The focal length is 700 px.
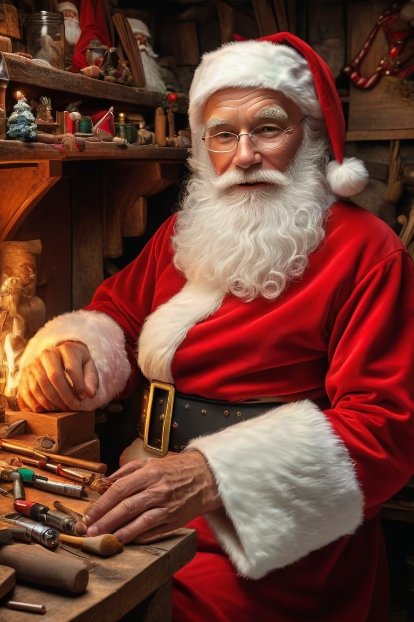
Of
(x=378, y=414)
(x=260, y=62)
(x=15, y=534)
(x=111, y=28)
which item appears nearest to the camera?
(x=15, y=534)

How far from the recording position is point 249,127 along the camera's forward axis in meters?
1.92

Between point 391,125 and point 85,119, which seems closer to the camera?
point 85,119

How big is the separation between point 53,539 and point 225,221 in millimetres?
1075

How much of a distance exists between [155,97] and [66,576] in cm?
217

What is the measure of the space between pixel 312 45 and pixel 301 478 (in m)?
2.22

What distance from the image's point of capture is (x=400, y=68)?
291 cm

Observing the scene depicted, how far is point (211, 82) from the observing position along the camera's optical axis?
2.02 metres

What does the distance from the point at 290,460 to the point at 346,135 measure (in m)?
1.94

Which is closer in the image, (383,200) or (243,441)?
(243,441)

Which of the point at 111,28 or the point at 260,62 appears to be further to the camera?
the point at 111,28

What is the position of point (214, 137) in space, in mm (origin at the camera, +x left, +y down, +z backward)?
(-23, -499, -2014)

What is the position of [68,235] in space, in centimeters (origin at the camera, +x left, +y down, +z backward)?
(57, -31, -286)

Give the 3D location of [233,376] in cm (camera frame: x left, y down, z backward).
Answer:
(-7, 17, -185)

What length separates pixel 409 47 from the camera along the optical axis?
2.87m

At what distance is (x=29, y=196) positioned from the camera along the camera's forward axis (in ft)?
6.88

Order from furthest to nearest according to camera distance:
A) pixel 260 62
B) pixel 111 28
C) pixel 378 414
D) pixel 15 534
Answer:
pixel 111 28 → pixel 260 62 → pixel 378 414 → pixel 15 534

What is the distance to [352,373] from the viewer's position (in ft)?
5.40

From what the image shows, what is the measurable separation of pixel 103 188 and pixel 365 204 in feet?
3.82

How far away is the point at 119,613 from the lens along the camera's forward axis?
45.7 inches

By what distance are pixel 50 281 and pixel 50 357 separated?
835 millimetres

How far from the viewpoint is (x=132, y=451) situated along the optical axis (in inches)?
83.5

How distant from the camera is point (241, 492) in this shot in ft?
4.72
